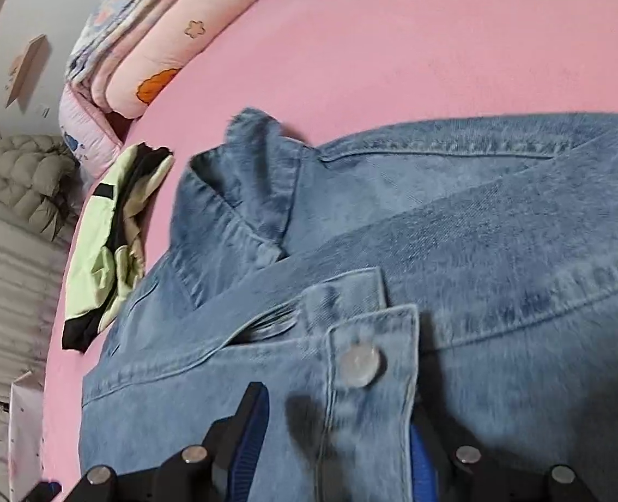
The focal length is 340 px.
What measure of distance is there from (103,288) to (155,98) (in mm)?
931

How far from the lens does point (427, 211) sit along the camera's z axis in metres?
0.146

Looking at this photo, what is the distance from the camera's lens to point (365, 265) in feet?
0.490

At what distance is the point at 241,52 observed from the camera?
0.553 meters

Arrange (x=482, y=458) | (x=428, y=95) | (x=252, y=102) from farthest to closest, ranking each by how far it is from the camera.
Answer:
(x=252, y=102), (x=428, y=95), (x=482, y=458)

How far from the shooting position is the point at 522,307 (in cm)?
10.0

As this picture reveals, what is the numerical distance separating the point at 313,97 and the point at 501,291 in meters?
0.235

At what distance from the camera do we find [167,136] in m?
0.595

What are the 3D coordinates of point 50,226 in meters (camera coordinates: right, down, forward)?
(-1.441, -0.203, 1.446)

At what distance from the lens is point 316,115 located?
0.258 m

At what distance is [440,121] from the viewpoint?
0.164 meters

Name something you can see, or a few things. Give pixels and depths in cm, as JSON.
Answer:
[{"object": "metal button", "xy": [361, 361], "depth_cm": 11.7}, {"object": "jacket", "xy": [517, 266], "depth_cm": 10.8}]

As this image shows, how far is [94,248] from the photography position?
48.4 centimetres

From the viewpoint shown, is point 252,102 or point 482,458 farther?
point 252,102

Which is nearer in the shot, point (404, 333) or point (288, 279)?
point (404, 333)

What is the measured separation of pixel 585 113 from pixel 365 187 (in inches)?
5.03

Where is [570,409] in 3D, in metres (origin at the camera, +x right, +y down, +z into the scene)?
(0.083, 0.047, 0.072)

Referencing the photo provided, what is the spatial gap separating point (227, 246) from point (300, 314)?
0.111 metres
